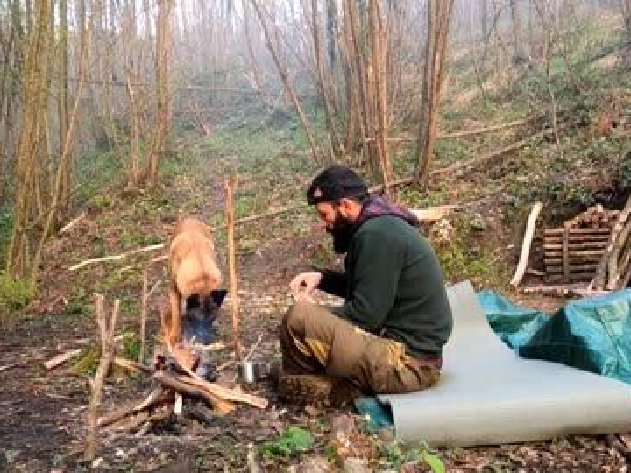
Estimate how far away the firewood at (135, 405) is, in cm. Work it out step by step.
Opposite edges: (98, 426), (164, 390)
Actual span ≈ 43.0 cm
Span in pixels = √((164 - 98)² + (426 - 390)²) = 75 px
Focal length ≈ 720 px
Depth = focal length × actual span / span in pixels = 720 × 43.0 / 75 = 412.8 cm
